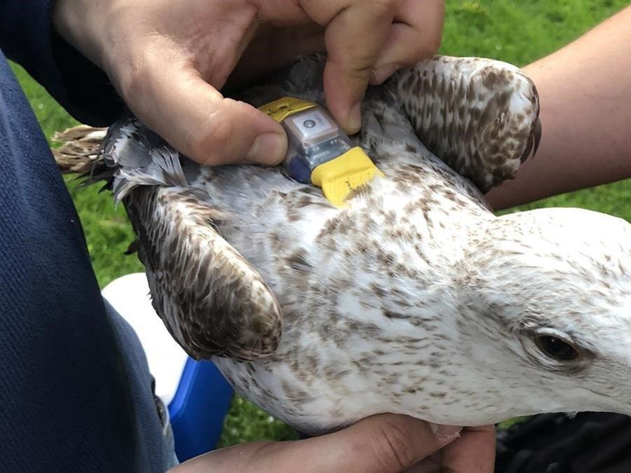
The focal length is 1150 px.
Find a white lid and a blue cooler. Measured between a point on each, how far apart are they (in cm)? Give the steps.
White lid: pixel (148, 331), depth ≈ 123.1 cm
Blue cooler: pixel (175, 371), depth ≈ 119.0 cm
Difference in the image plane ≈ 5.2 cm
Depth difference = 123.1 - 119.0 = 4.1 cm
Straight-line distance = √(difference in the image plane² + depth difference²) = √(5.2² + 4.1²) = 6.6 cm
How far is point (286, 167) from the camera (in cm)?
80.0
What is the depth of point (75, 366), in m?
0.82
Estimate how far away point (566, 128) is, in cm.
97.7
